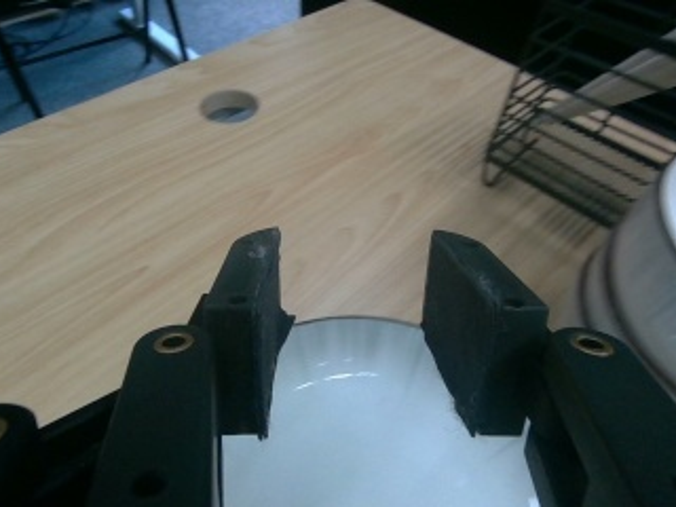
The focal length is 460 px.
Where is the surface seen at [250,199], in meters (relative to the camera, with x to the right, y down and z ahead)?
(-0.061, -0.037, 0.317)

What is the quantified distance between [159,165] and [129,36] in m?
1.623

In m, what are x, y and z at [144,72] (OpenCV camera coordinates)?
(-0.650, -0.607, 1.501)

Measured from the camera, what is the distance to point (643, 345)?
166mm

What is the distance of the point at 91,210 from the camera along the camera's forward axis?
30.0 centimetres

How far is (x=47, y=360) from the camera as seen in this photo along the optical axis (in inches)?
9.12

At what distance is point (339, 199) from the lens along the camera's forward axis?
12.69 inches

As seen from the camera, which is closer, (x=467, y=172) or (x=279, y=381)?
(x=279, y=381)

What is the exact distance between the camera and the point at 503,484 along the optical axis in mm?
196

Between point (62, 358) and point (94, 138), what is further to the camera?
point (94, 138)

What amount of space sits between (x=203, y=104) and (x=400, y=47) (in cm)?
21.0

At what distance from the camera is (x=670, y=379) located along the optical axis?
0.161m

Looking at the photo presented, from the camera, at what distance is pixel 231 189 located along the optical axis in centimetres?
32.1

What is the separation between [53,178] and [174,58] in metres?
1.413

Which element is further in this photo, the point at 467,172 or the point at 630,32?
the point at 467,172

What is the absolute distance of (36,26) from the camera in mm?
1666

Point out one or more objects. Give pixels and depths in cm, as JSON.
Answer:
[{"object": "plate", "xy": [362, 423], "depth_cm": 21.1}]

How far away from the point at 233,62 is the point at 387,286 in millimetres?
281
